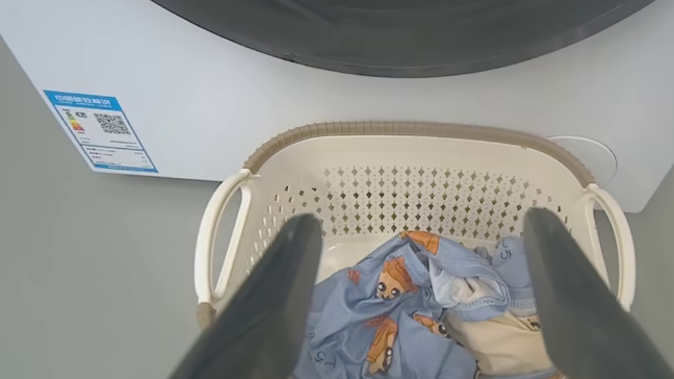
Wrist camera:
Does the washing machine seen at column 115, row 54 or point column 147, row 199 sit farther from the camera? Point column 147, row 199
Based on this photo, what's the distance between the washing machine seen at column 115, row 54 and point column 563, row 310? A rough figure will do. 419 millimeters
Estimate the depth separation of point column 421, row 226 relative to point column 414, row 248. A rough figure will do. 89 millimeters
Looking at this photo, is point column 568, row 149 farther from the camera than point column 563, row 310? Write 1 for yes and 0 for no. 1
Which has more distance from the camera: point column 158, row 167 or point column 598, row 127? Point column 158, row 167
